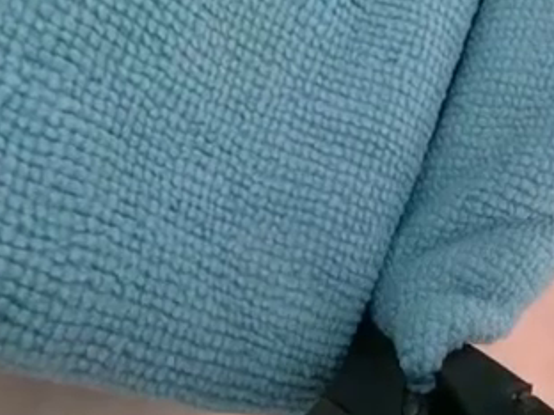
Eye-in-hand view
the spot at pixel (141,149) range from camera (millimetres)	86
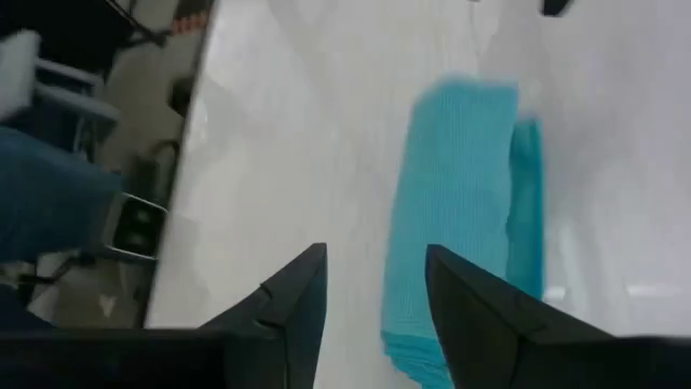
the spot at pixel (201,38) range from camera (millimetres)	376
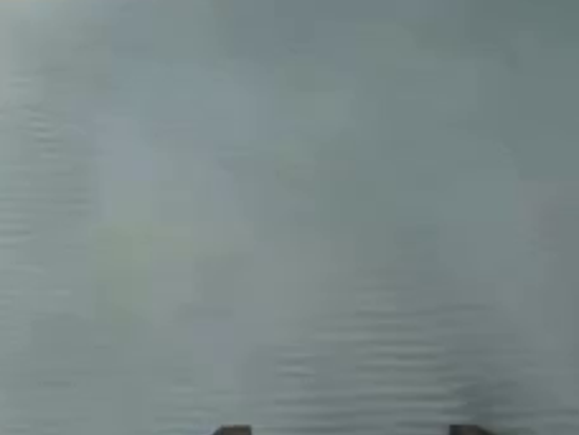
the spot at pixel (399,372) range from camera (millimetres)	124
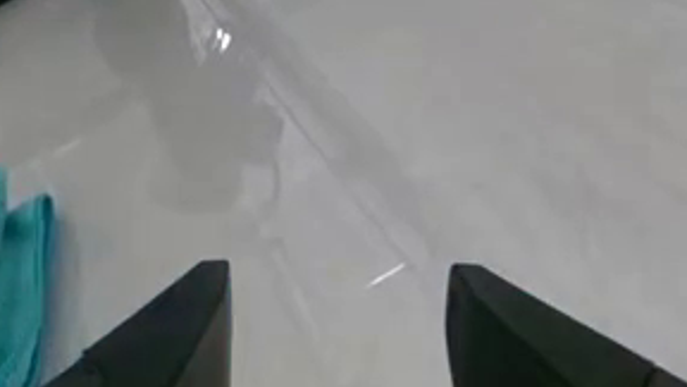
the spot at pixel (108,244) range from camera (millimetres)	369
